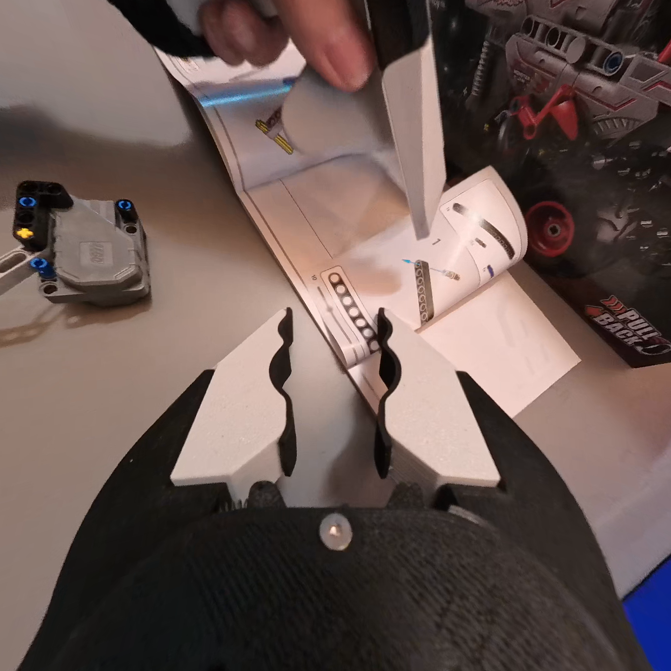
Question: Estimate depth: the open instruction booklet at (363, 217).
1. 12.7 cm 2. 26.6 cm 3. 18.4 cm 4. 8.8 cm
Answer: 3.

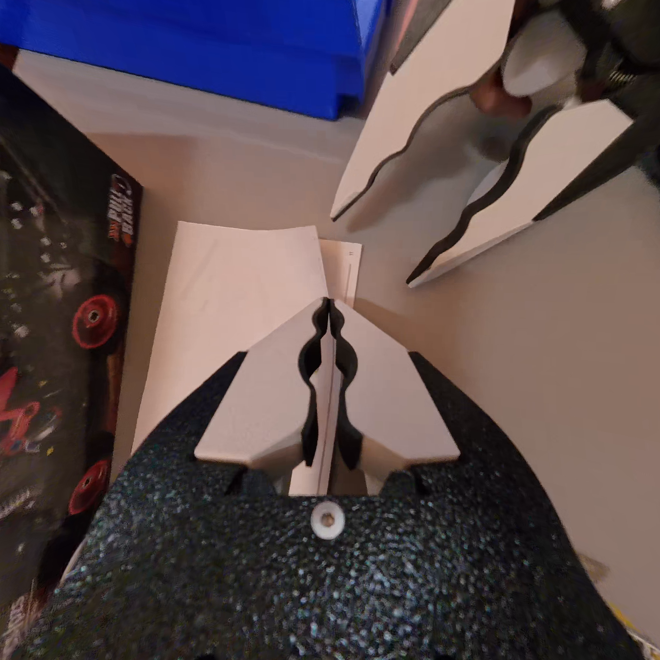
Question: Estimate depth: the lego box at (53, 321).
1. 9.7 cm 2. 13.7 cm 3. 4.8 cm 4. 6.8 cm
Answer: 2.

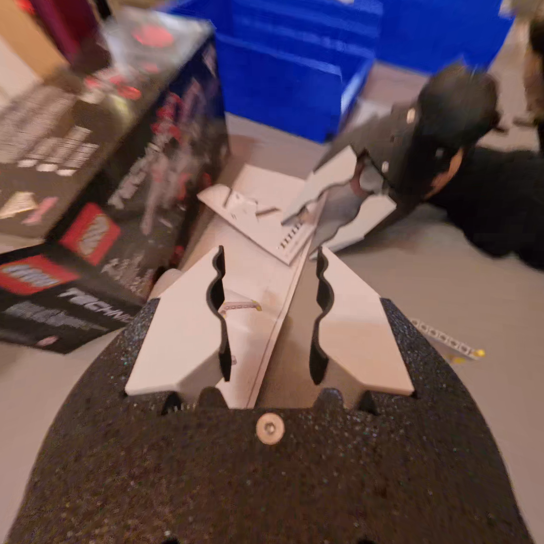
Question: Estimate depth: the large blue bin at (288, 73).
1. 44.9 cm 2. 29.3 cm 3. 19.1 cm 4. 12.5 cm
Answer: 2.

